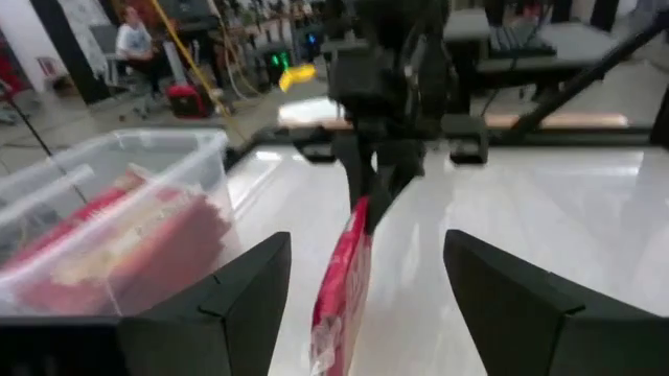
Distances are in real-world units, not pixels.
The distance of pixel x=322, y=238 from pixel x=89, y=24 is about 5.379 meters.
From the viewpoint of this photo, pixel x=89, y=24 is 4.244 meters away.
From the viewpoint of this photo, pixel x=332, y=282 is 0.189 meters away.
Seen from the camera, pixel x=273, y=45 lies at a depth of 5.218 meters.
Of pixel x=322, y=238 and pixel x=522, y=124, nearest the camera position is pixel x=322, y=238.
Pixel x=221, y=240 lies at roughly 0.407 meters from the camera.
